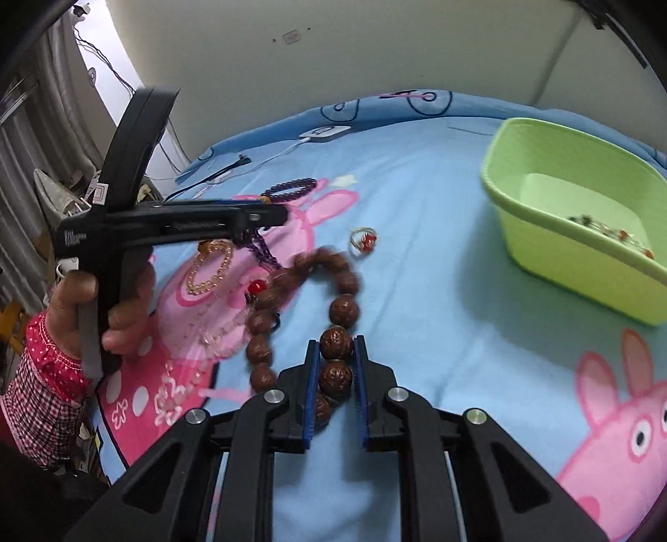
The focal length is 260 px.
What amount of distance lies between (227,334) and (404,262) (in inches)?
4.73

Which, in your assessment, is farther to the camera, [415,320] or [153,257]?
[153,257]

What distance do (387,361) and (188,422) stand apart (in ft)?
0.281

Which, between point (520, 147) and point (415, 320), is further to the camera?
point (520, 147)

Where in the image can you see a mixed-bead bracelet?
(609, 232)

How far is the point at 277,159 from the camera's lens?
0.368 m

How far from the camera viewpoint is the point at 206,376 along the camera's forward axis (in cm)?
13.7

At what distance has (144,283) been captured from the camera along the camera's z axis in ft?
0.469

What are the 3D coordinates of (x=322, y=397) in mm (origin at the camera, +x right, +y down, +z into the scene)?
(-5, 50, 103)

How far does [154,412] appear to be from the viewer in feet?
0.422

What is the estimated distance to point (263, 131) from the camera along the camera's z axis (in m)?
0.462

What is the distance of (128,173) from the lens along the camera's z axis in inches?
3.74

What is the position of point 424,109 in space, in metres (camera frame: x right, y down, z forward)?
(0.126, -0.244, 0.283)

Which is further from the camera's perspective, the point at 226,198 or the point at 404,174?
the point at 226,198

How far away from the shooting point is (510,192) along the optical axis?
0.131 metres

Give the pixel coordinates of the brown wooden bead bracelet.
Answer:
(344, 311)

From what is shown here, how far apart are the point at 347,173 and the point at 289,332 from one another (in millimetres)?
183

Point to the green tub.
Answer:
(550, 138)

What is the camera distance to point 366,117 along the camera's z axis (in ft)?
1.121

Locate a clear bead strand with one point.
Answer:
(215, 340)

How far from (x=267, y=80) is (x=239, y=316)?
47.6 centimetres
